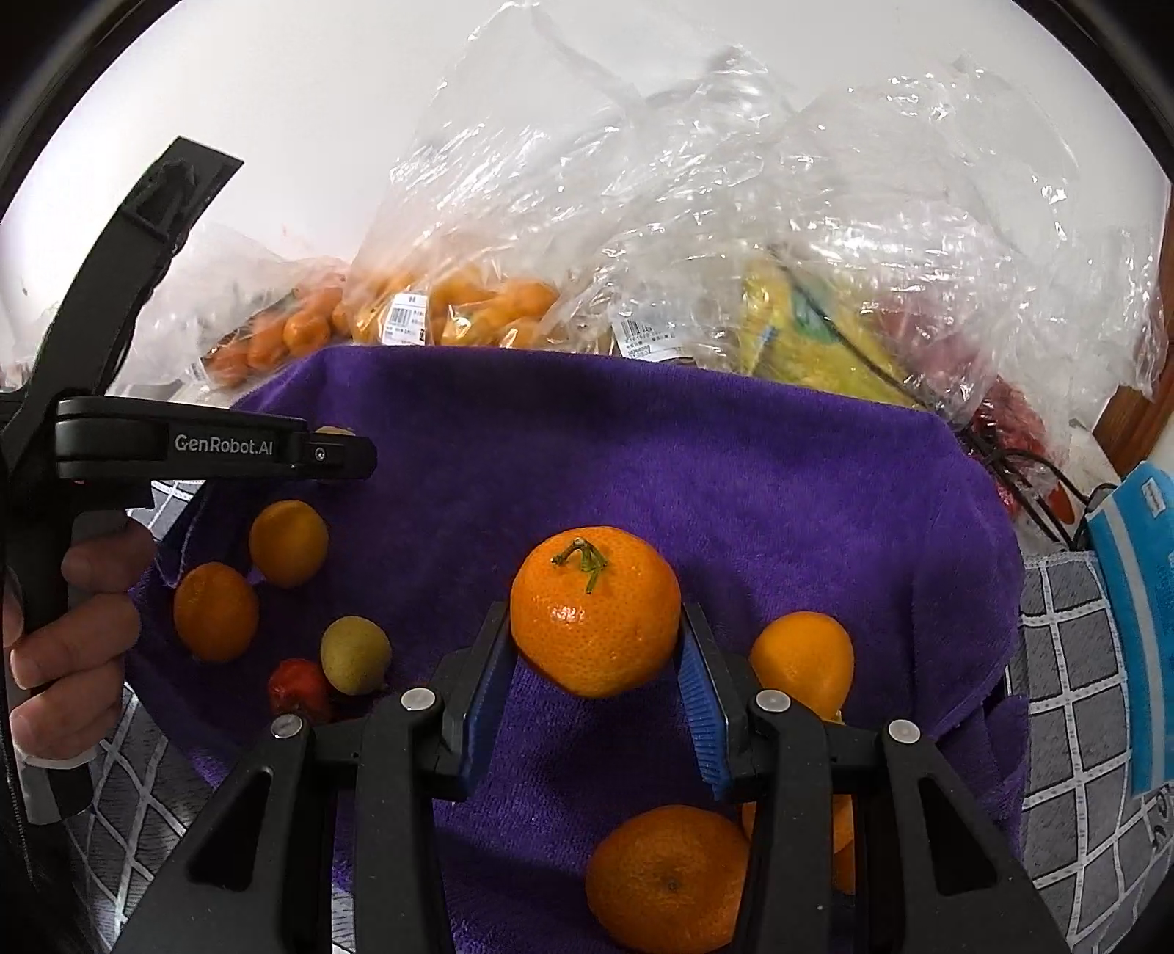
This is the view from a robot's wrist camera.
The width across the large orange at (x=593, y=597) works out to 4.1 centimetres.
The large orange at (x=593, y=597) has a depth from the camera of 9.9 centimetres.
